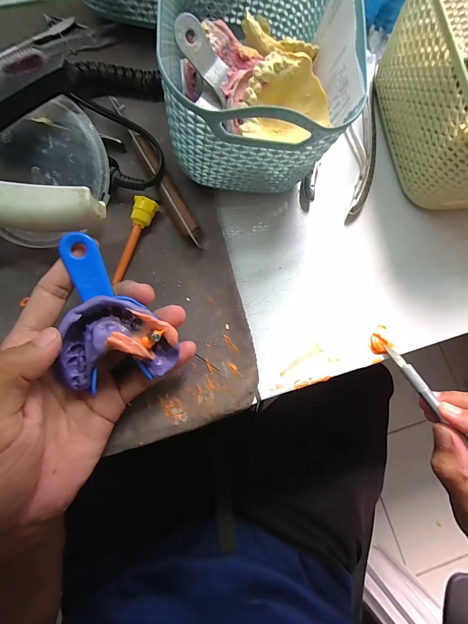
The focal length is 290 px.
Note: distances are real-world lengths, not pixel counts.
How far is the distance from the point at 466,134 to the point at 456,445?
0.632 feet

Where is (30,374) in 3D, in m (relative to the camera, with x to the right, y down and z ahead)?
(-0.098, 0.030, 0.139)

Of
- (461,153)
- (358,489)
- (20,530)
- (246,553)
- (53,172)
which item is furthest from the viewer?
(358,489)

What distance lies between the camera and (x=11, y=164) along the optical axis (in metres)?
0.208

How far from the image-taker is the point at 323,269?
23.0 centimetres

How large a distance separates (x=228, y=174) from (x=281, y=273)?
3.22 inches

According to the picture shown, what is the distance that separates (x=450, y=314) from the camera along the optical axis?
227 mm

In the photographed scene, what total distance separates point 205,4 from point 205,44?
0.257 feet

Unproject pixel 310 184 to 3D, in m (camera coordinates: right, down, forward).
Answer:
(0.062, -0.103, 0.232)

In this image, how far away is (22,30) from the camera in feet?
0.821

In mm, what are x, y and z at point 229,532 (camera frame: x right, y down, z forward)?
(-5, 267, 349)

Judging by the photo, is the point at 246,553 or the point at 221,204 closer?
the point at 221,204

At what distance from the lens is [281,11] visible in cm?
23.4

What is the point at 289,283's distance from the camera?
22.7 cm

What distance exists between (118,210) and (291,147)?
0.453 ft

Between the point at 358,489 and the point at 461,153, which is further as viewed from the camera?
the point at 358,489

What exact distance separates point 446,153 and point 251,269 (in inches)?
5.87

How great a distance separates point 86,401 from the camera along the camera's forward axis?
0.174m

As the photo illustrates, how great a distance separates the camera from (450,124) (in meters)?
0.181

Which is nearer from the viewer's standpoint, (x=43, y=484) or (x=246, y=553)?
(x=43, y=484)

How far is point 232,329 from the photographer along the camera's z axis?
212 mm

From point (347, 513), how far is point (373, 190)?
1.432 ft

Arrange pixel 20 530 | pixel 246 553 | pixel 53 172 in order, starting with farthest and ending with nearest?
1. pixel 246 553
2. pixel 53 172
3. pixel 20 530
